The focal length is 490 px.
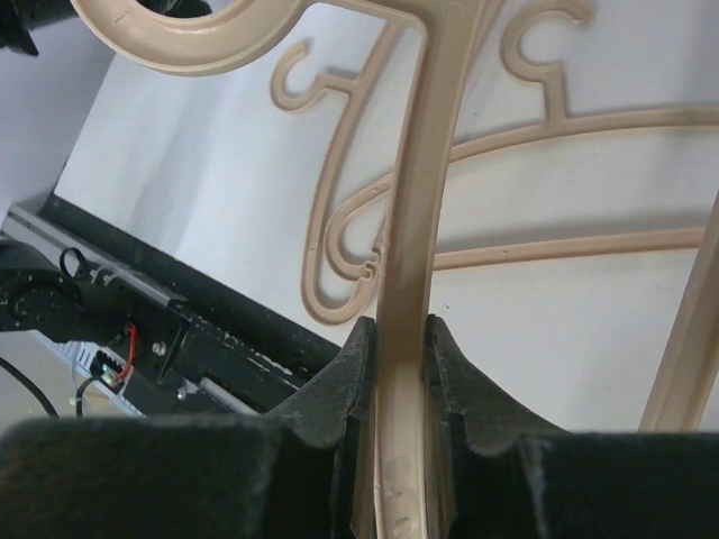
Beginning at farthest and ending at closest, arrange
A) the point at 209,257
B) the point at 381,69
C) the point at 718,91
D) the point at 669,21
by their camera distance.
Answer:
the point at 209,257, the point at 381,69, the point at 669,21, the point at 718,91

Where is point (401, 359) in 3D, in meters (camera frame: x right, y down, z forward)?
(0.012, 0.024, 0.130)

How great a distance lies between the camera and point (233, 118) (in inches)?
21.70

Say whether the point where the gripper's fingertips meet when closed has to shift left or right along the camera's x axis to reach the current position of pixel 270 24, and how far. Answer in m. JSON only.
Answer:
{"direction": "left", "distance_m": 0.041}

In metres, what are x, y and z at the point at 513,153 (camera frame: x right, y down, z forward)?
(0.126, -0.095, 0.384)

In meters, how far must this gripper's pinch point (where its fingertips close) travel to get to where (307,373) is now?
0.310

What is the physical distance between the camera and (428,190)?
131 mm

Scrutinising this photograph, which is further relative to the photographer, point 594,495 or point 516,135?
point 516,135

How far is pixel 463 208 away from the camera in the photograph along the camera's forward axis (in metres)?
0.397

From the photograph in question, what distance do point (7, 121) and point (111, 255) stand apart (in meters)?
0.275

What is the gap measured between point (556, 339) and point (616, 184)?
123mm

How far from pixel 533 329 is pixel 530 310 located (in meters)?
0.014

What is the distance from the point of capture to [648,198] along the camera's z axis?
328mm

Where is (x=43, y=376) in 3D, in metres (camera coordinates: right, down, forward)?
(-0.382, 0.130, 0.625)

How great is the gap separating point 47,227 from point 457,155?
567 mm

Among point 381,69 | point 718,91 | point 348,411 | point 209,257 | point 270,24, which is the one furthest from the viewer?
point 209,257

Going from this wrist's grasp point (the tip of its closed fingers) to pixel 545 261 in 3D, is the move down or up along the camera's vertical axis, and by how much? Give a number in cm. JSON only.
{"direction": "up", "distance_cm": 2.3}

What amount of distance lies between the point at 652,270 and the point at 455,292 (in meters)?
0.145

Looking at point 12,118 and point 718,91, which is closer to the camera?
point 718,91

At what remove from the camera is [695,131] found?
12.59 inches

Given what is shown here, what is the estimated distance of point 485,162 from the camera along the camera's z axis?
39.4 centimetres

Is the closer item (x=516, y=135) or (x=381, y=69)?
(x=516, y=135)

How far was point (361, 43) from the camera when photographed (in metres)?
0.482

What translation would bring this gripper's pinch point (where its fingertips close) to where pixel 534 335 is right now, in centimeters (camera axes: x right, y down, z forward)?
(11.7, 3.2, 20.3)

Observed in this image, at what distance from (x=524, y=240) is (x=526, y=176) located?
53 mm

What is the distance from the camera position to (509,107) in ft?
1.289

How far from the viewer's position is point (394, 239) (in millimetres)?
132
